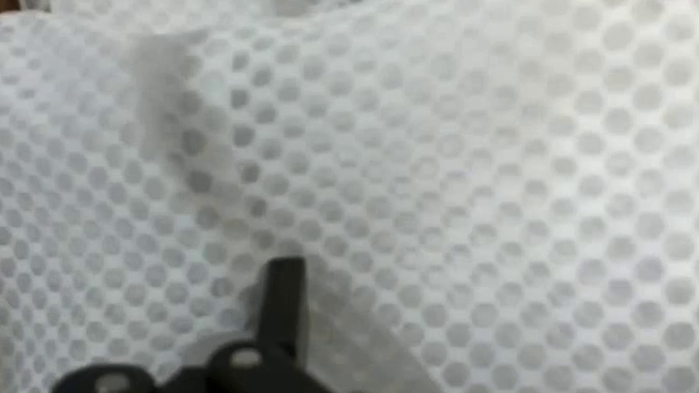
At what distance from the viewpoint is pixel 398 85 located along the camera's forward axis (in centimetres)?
14.7

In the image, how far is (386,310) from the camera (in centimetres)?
15.2

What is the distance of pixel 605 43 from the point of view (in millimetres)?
134

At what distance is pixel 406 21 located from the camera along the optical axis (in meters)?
0.15

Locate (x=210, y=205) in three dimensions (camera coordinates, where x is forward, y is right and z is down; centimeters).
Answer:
(15.9, -2.8, 0.2)

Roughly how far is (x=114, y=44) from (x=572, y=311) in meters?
0.11

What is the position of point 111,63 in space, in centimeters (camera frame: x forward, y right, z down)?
(16.3, -4.9, -2.7)

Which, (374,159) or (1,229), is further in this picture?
(1,229)

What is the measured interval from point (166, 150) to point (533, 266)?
0.08 m

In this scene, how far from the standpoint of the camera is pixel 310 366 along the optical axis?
0.521 ft

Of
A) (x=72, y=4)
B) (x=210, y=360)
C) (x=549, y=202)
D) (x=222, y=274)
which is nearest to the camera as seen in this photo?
(x=210, y=360)

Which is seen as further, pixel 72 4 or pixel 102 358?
pixel 72 4

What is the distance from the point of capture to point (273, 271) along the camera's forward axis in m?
0.15

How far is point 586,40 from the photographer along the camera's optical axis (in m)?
0.14

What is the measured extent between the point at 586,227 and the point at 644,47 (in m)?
0.03

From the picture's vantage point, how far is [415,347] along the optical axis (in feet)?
0.49

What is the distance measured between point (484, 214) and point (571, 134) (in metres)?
0.02

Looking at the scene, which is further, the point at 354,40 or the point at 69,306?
the point at 69,306

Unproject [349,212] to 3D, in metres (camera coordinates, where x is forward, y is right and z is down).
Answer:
(0.152, 0.000, 0.003)

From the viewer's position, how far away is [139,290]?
0.16m

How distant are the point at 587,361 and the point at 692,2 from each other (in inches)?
2.52

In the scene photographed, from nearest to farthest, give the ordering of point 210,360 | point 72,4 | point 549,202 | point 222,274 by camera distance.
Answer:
point 210,360
point 549,202
point 222,274
point 72,4
